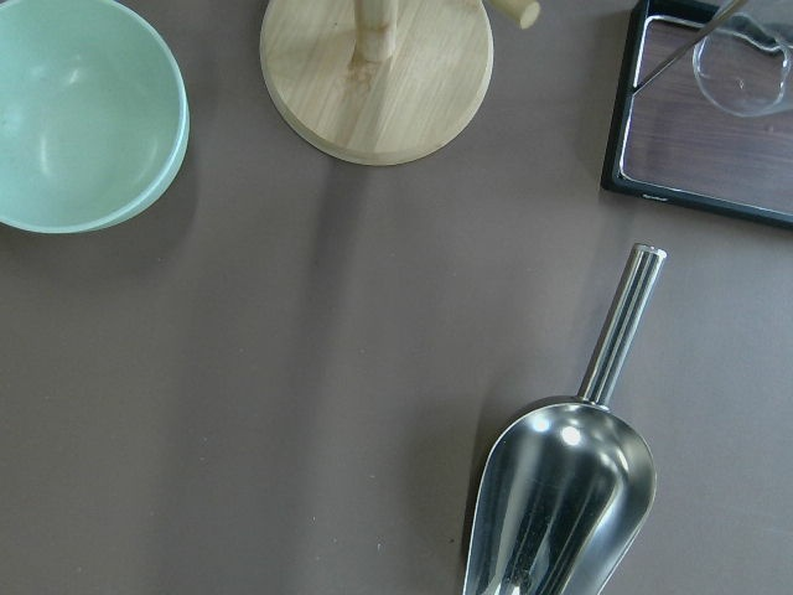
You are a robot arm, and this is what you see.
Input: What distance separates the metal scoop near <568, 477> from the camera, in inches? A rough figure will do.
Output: Estimated at 13 inches.
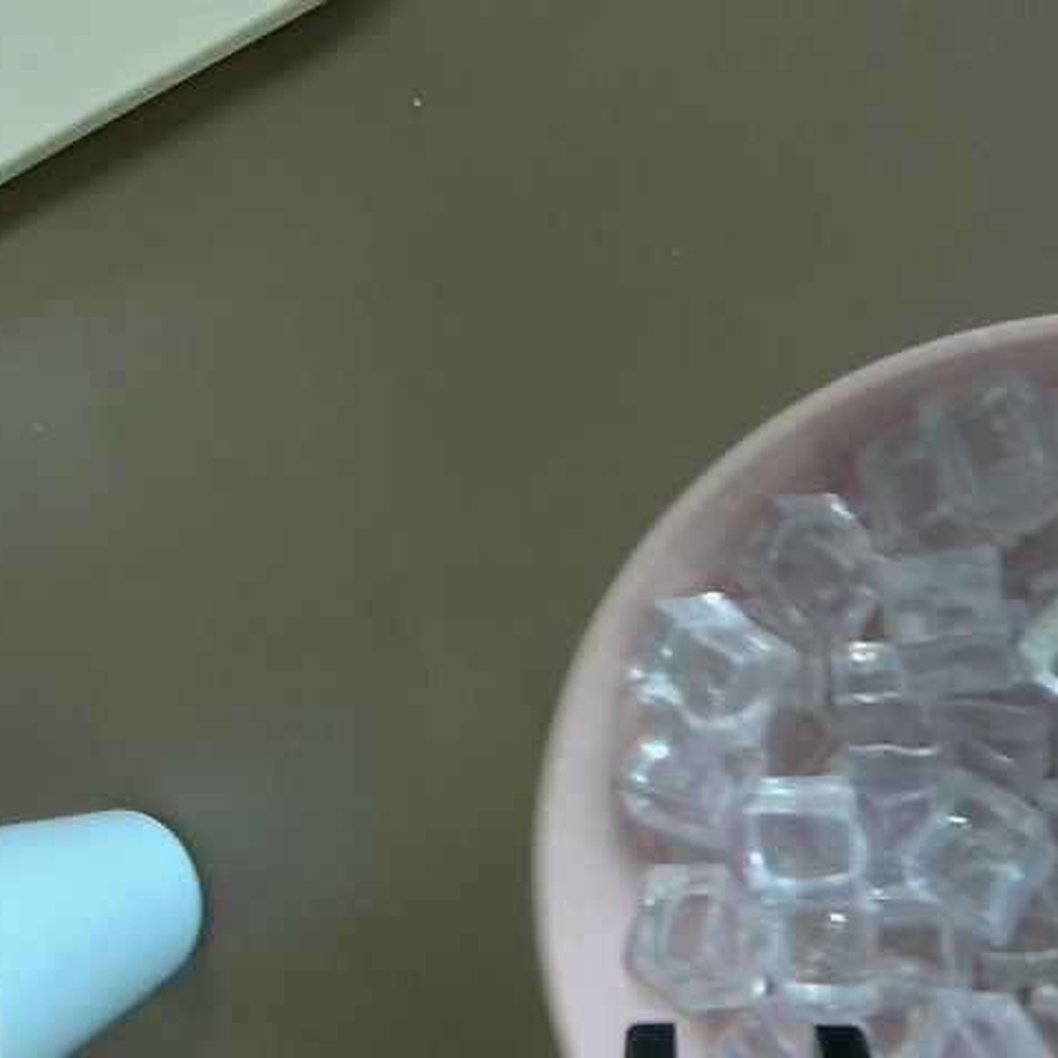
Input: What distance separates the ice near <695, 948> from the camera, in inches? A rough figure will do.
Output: Estimated at 8 inches.
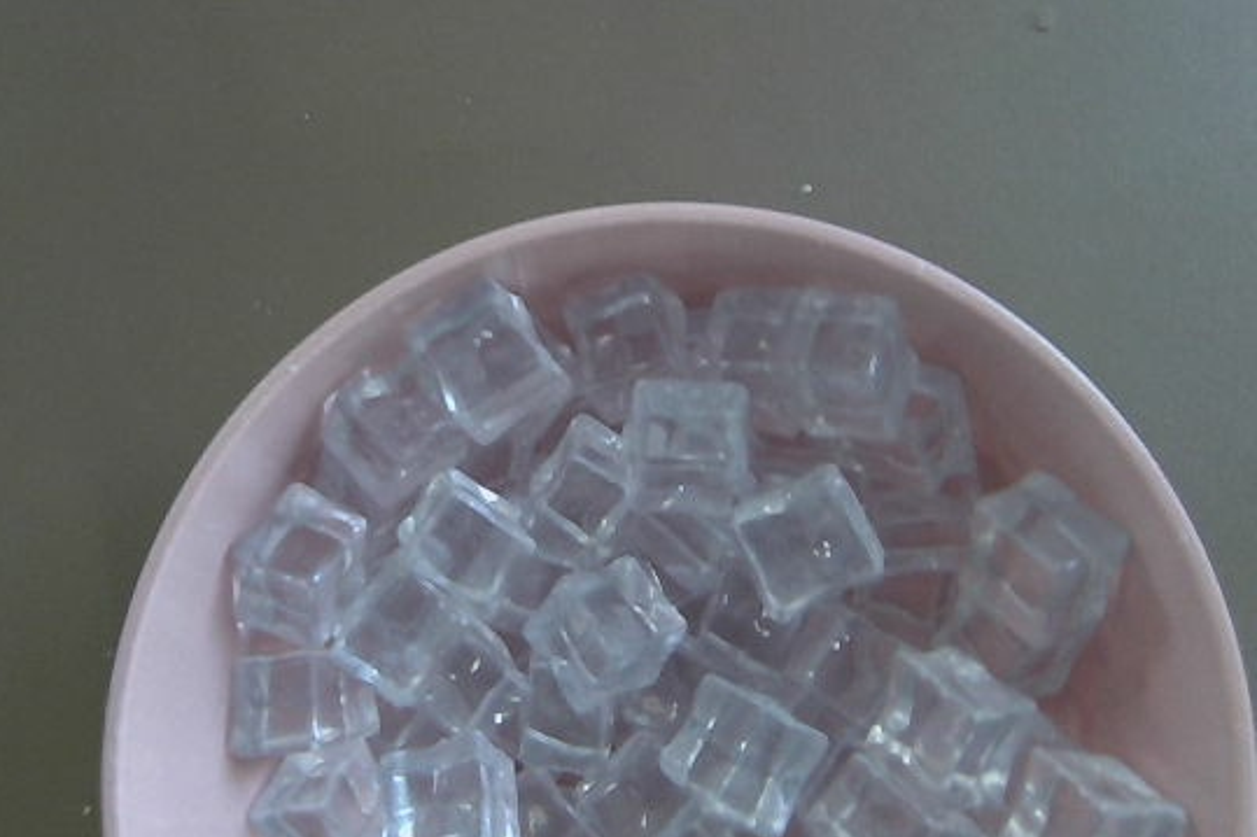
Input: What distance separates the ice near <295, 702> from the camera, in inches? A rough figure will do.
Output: Estimated at 9 inches.
